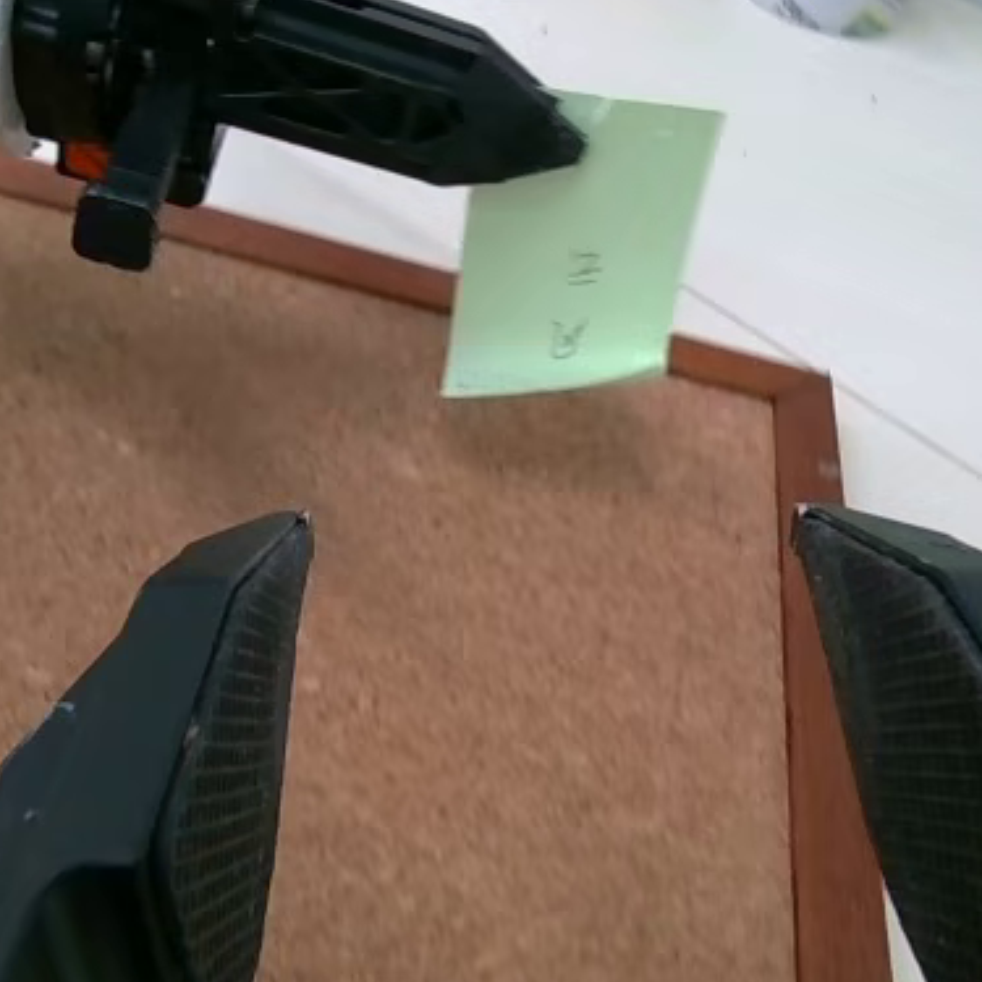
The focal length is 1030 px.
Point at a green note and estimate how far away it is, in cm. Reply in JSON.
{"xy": [580, 242], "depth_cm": 23.2}
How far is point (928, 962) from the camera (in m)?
0.076
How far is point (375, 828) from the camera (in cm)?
18.6
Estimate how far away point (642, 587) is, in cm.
23.6
